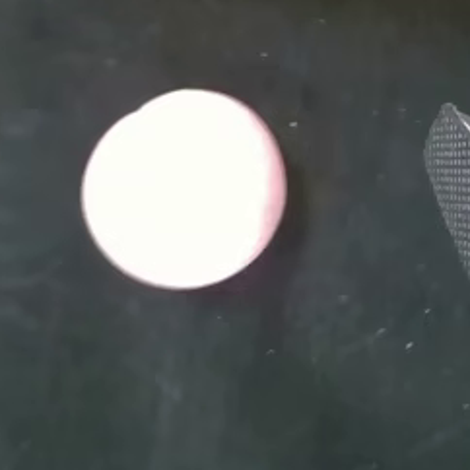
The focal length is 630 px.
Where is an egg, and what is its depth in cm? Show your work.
Position in the image: (185, 187)
Edges: (99, 250), (272, 134)
Apparent size = sqrt((272 - 99)^2 + (250 - 134)^2) = 208 px
True size ≈ 7.1 cm
Distance = focal length * true size / apparent size = 630 * 7.1 / 208 = 21.5 cm
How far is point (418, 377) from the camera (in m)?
0.235
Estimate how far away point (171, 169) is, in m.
0.214
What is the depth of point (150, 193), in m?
0.215
